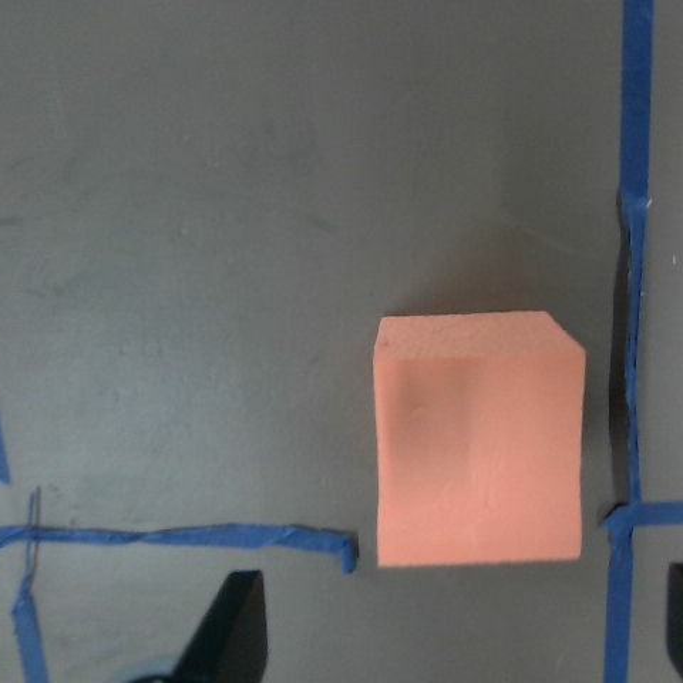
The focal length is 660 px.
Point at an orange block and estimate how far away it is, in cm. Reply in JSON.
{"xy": [481, 390], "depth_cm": 17.9}
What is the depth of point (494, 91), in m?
0.22
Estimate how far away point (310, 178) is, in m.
0.22
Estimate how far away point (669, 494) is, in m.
0.25
